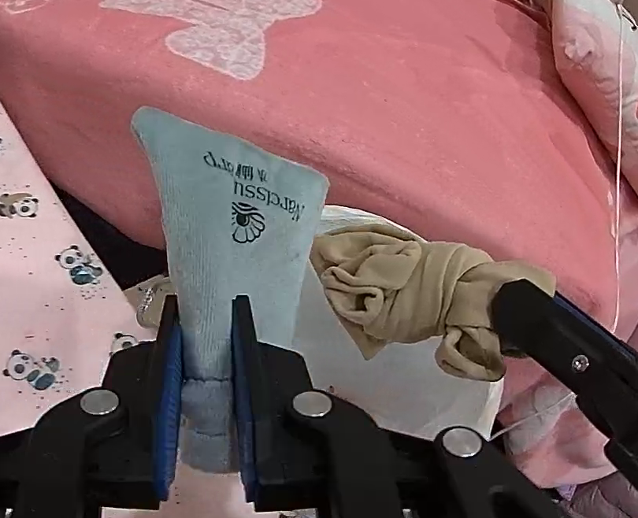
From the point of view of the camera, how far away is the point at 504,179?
0.49 meters

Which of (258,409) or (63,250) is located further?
(63,250)

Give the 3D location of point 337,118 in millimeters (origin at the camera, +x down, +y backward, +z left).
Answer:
(-135, -459, -20)

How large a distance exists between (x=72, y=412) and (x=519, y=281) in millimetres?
129

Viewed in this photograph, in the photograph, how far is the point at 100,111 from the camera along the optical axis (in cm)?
46.0

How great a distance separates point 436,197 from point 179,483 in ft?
1.07

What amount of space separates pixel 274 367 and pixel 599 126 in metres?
0.77

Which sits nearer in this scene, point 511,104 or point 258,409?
point 258,409

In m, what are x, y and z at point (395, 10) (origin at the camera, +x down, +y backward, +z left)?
(-0.368, -0.666, -0.131)

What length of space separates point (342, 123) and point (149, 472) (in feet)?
1.39

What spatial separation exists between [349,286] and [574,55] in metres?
0.58

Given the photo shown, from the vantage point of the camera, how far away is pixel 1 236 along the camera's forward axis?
30.7cm

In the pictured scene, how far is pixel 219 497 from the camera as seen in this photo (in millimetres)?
263

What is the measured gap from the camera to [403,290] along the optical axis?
0.17m

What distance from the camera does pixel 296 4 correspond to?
0.58m

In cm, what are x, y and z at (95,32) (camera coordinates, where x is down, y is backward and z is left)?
(-23.4, -42.4, 22.6)

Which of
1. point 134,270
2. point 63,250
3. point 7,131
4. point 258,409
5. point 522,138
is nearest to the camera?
point 258,409

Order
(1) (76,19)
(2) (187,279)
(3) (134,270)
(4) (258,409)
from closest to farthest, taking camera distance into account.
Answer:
(4) (258,409) → (2) (187,279) → (1) (76,19) → (3) (134,270)

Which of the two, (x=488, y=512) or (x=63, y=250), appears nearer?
(x=488, y=512)

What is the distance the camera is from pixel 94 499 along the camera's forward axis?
6.3 centimetres

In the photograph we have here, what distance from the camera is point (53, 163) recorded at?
53.5cm

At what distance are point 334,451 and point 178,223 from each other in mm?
67

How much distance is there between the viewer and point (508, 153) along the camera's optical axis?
521mm
